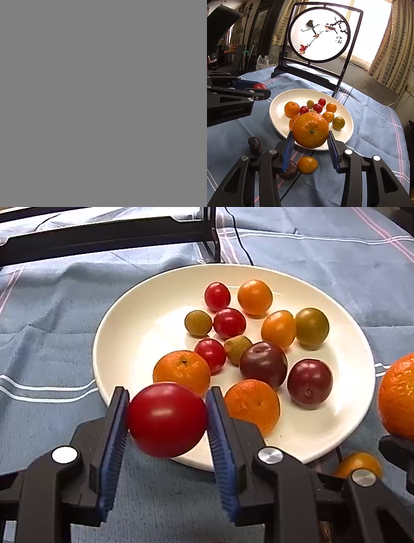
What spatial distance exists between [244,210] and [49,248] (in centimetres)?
37.5

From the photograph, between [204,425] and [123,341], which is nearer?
[204,425]

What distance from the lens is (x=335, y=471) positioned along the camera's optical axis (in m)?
0.218

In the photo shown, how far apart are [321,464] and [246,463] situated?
0.171 m

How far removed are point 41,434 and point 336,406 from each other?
247 millimetres

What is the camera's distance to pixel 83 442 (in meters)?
0.089

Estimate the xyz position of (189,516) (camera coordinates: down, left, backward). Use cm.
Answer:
(9.9, 0.9, -20.4)

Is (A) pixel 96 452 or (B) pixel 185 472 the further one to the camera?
(B) pixel 185 472

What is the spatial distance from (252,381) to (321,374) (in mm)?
59

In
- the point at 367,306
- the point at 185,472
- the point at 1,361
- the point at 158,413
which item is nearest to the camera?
the point at 158,413

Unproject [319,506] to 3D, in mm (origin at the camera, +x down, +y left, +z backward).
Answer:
(36, -30, -75)

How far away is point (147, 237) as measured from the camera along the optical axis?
39.3 centimetres

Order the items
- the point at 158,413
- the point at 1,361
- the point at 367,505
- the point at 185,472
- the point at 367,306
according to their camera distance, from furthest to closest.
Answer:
the point at 367,306 → the point at 1,361 → the point at 185,472 → the point at 158,413 → the point at 367,505

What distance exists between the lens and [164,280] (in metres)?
0.334

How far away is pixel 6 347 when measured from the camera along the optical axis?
283mm

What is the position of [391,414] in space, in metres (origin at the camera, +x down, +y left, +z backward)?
(0.021, -0.081, -0.120)

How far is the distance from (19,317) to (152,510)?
10.74 inches

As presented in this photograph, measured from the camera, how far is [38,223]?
0.482 metres

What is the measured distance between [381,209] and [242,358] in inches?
49.85

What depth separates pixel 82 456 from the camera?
0.271ft

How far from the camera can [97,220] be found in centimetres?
48.5

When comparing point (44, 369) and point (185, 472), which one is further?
point (44, 369)

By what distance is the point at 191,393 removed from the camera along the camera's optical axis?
11.6cm
